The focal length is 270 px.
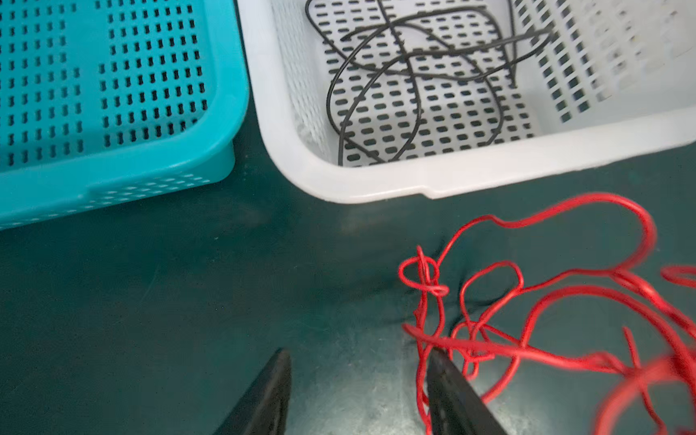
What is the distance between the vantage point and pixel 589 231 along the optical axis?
222 millimetres

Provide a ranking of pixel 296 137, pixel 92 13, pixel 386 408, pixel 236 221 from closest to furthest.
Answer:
pixel 296 137
pixel 386 408
pixel 236 221
pixel 92 13

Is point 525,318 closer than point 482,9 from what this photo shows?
Yes

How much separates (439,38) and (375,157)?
5.11 inches

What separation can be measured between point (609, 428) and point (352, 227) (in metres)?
0.225

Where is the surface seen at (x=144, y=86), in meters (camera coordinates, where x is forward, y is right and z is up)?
(0.222, -0.163, 0.098)

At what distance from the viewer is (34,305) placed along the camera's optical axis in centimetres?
18.8

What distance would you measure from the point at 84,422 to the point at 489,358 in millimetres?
266

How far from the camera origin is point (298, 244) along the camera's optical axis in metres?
0.206

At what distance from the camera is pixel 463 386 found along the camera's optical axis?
75mm

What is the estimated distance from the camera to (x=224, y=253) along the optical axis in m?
0.202

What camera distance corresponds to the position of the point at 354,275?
203mm

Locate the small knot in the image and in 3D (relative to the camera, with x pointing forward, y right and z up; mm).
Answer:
(426, 279), at (204, 59, -43)

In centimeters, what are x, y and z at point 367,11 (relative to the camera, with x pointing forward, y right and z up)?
(24.9, 1.9, 17.9)

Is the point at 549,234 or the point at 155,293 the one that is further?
the point at 549,234

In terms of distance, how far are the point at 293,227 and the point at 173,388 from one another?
122 mm

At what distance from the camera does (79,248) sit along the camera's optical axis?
197 mm

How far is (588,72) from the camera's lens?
0.658 ft
